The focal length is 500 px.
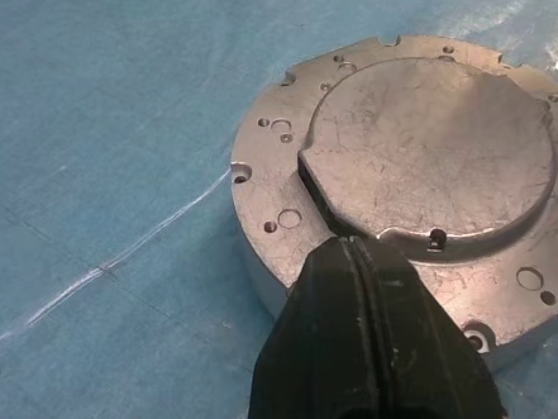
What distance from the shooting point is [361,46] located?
148 mm

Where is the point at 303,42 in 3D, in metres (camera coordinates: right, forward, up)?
(0.010, 0.211, 0.071)

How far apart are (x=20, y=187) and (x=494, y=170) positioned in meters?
0.146

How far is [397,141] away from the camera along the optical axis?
0.118m

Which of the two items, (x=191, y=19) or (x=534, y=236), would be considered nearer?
(x=534, y=236)

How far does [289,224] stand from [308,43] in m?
0.121

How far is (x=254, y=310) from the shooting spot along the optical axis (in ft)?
0.448

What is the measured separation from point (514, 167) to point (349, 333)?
70 mm

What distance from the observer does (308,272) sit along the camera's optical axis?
3.23 inches

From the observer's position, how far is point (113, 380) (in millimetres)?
127

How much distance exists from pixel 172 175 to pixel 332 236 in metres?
0.075

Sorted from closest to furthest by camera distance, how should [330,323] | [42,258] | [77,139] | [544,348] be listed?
1. [330,323]
2. [544,348]
3. [42,258]
4. [77,139]

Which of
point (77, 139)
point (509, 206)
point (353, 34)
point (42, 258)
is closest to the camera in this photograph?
point (509, 206)

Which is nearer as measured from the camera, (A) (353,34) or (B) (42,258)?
(B) (42,258)

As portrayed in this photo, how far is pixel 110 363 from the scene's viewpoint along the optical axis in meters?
0.129

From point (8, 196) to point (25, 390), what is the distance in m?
0.068

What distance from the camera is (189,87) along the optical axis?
194 millimetres

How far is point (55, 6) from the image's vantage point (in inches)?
9.52

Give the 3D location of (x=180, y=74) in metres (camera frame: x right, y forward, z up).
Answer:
(-0.039, 0.200, 0.054)

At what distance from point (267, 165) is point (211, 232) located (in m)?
0.038

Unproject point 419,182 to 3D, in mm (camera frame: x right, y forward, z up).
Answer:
(32, 111, 6)

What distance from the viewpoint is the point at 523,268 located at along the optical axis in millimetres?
104

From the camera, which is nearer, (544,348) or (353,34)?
(544,348)
